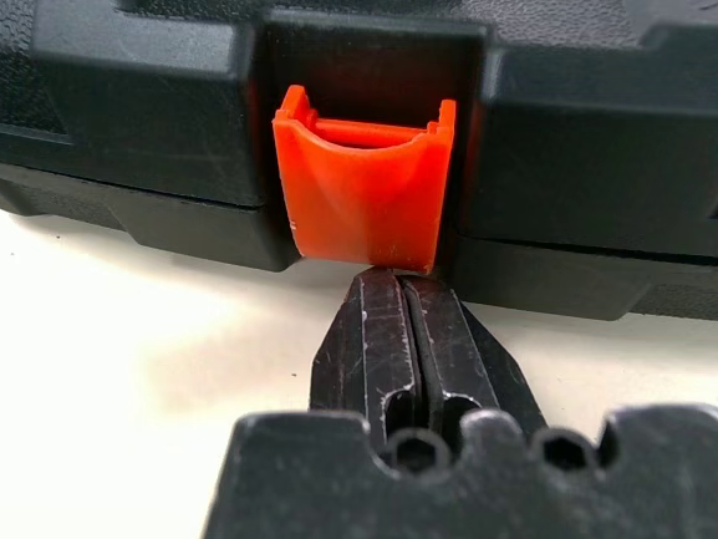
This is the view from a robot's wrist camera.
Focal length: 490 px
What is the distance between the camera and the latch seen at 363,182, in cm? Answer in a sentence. I'd say 6.7 centimetres.
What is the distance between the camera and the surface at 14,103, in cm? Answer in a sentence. I'd say 7.5 centimetres.
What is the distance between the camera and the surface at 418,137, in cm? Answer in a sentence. I'd say 6.3 centimetres.
